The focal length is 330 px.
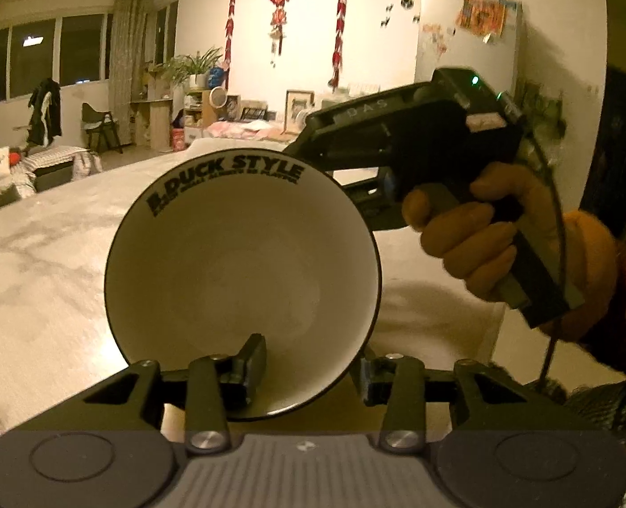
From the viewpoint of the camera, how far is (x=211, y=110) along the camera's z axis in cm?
353.7

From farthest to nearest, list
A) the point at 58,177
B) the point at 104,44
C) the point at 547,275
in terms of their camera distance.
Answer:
the point at 104,44, the point at 58,177, the point at 547,275

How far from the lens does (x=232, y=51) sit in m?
3.433

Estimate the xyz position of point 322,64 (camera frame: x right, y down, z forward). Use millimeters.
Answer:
(114, -2094, 3283)

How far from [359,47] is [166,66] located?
7.818ft

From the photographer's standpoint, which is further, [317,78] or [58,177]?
[317,78]

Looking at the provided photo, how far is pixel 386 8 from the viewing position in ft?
9.250

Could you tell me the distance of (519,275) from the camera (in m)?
0.204

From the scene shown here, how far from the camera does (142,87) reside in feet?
12.776

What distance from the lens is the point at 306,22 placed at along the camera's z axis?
3105mm

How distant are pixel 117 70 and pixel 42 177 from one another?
7.191 ft

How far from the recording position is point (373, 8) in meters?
2.858

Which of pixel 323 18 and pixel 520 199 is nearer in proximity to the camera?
pixel 520 199

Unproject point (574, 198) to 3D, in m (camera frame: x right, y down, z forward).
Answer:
(2.755, -0.645, 2.707)

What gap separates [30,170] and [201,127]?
1996 millimetres

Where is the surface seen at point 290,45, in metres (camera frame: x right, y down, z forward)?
(-0.235, -2.375, 3.265)

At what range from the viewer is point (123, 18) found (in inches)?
124.49

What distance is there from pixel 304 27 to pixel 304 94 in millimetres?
821

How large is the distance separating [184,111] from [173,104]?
321 millimetres

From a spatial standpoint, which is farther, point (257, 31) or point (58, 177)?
point (257, 31)

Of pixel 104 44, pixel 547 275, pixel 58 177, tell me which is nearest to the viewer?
pixel 547 275

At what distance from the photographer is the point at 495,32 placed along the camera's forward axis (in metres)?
2.354

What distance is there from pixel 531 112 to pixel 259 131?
9.171 ft
